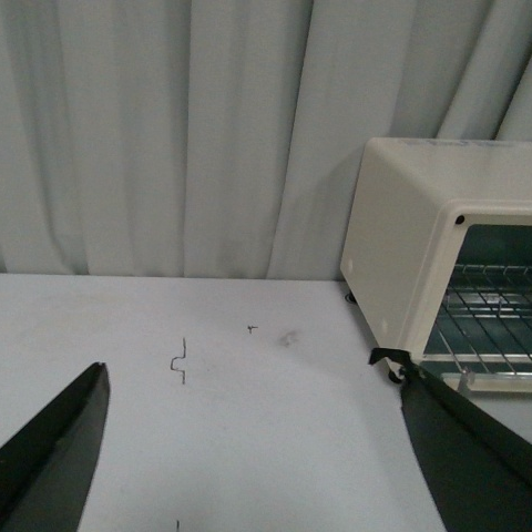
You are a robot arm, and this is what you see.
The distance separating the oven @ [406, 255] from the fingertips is 33.8 centimeters.
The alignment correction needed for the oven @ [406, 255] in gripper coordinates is 17.0 centimeters right and 11.4 centimeters down.
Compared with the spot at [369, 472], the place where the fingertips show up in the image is higher.
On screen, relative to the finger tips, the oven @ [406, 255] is higher.
